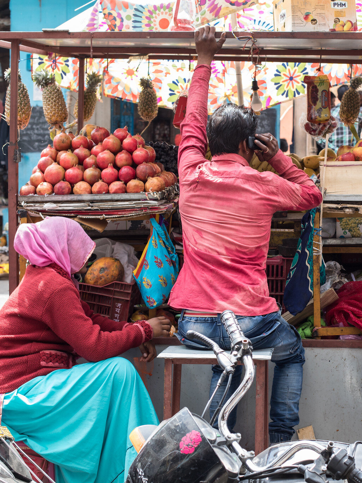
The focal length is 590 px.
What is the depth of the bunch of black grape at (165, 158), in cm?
417.2
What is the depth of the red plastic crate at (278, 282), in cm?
383.8
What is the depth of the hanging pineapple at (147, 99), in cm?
513.3
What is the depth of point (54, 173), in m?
3.615
